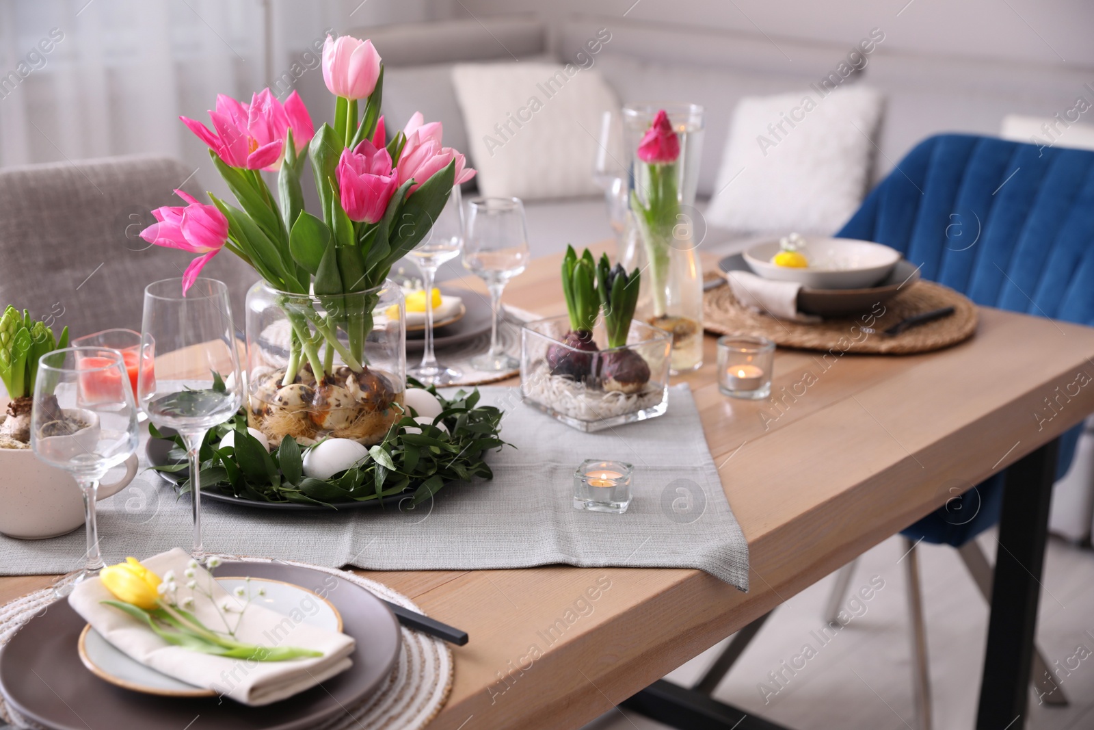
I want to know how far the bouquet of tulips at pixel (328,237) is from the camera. 1.41m, roughly.
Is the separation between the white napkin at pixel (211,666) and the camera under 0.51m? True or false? False
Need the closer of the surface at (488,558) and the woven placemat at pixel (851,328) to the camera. It's the surface at (488,558).
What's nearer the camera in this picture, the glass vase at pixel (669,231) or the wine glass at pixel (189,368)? The wine glass is closer to the camera.
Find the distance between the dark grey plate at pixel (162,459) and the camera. Maybe 1.50m.
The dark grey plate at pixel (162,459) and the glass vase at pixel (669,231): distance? The distance is about 0.69m.
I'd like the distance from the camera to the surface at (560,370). The camera is 1.68m from the surface at (560,370).
